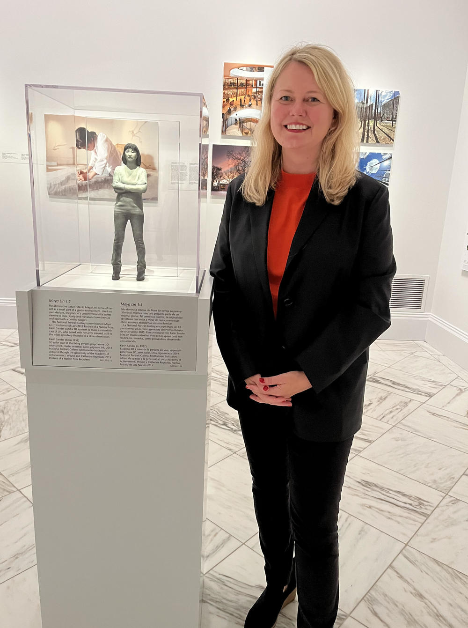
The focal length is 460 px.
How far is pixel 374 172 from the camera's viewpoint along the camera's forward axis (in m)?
5.19

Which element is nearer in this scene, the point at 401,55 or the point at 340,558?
the point at 340,558

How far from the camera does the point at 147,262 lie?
1486 mm

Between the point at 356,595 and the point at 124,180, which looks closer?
the point at 124,180

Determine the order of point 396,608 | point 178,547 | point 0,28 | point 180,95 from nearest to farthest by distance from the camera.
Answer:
point 180,95, point 178,547, point 396,608, point 0,28

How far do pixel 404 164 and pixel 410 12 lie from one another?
149 centimetres

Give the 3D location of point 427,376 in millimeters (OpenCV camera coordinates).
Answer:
(1870, 606, 4488)

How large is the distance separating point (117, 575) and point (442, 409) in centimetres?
303

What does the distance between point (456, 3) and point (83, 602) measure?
19.7 feet

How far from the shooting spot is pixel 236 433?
3.34 m

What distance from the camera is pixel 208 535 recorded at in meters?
2.33

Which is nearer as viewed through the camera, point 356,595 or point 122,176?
point 122,176

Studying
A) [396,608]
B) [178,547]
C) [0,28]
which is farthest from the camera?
[0,28]

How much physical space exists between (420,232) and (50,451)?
16.2 feet

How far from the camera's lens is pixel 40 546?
157cm

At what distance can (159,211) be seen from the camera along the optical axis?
1.46 meters

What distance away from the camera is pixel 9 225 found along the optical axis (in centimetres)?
513

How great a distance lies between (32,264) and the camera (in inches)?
205

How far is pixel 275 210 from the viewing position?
4.73ft

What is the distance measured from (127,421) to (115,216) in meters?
0.64

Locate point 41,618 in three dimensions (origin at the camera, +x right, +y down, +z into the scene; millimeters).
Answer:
(-701, 1112, 1695)

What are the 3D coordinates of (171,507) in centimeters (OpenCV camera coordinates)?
(-21, 64, 155)

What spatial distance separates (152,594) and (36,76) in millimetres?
4949
